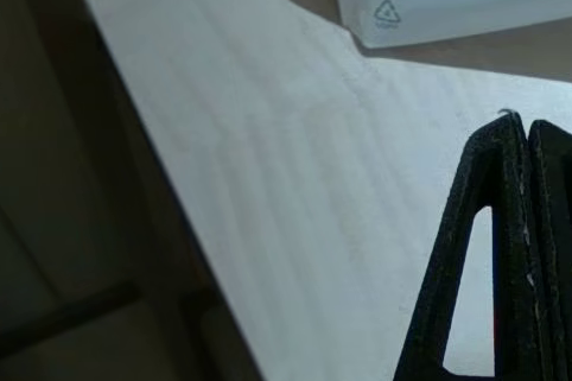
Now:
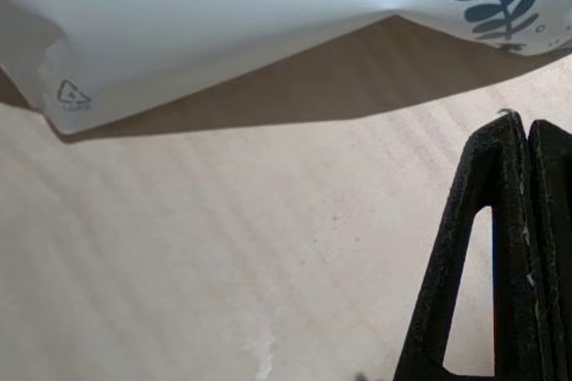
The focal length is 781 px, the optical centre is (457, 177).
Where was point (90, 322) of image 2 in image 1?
[368, 195]
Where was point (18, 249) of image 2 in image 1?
[321, 128]
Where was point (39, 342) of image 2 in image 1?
[329, 200]
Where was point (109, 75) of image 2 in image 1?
[423, 1]
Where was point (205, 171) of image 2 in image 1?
[468, 101]
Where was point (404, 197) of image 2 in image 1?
out of view
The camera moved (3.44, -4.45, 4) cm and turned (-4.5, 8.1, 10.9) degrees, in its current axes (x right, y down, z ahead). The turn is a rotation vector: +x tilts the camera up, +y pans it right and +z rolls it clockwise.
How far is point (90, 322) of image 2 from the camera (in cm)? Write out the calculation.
Match in image 1: (368, 195)
Lens distortion: small
Without the rotation = (368, 195) rotated by (4.5, -8.1, -10.9) degrees = (253, 161)
Shift in x = 253 - 90 = 163 px
Pixels from centre = 253 - 457 = -204 px
Depth = (focal length * move right - pixels from centre * move ahead) / shift = (781 * 3.44 - (-204) * 4) / 163 = (2686.64 - (-816)) / 163 = 3502.64 / 163 = 21.5 cm
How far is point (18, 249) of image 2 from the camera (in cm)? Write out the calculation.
Match in image 1: (321, 128)
Lens distortion: small
Without the rotation = (321, 128) rotated by (4.5, -8.1, -10.9) degrees = (190, 102)
Shift in x = 190 - 18 = 172 px
Pixels from centre = 190 - 457 = -267 px
Depth = (focal length * move right - pixels from centre * move ahead) / shift = (781 * 3.44 - (-267) * 4) / 172 = (2686.64 - (-1068)) / 172 = 3754.64 / 172 = 21.8 cm
